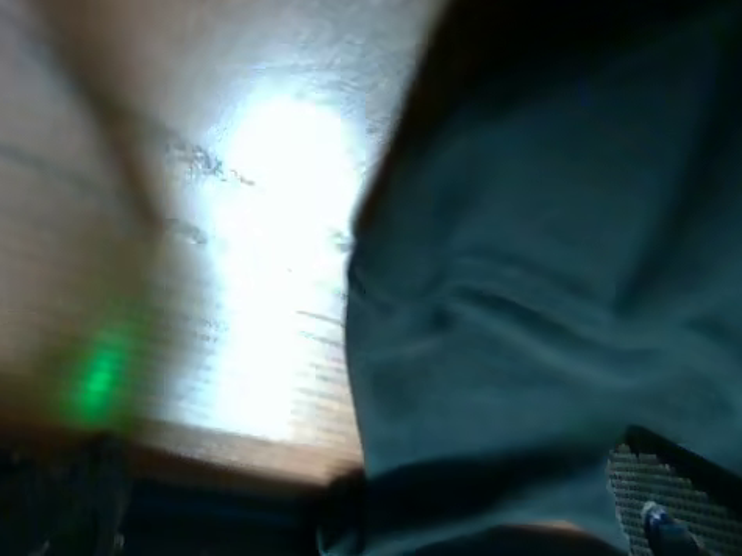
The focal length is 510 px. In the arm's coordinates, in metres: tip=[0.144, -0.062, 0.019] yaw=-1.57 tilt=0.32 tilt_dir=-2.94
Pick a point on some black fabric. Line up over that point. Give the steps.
Black fabric: pixel (606, 269)
Spot straight below the gripper: (357, 326)
Offset right in the image ≈ 0.053 m
Offset up in the image ≈ 0.017 m
Image right, in the arm's axes = (cos(yaw), sin(yaw)) = (cos(-1.57), sin(-1.57)) = (0.001, -1.000)
Image up, in the arm's axes = (-sin(yaw), cos(yaw)) = (1.000, 0.001)
Move = offset right · image right + offset up · image up = 0.053 · (0.001, -1.000) + 0.017 · (1.000, 0.001) = (0.017, -0.053) m
Target = tip + move = (0.144, -0.062) + (0.017, -0.053) = (0.161, -0.115) m
Distance to move = √(0.017² + (-0.053)²) = 0.056 m
Lined up already (within 0.02 m)? 0.056 ≥ 0.02, so no
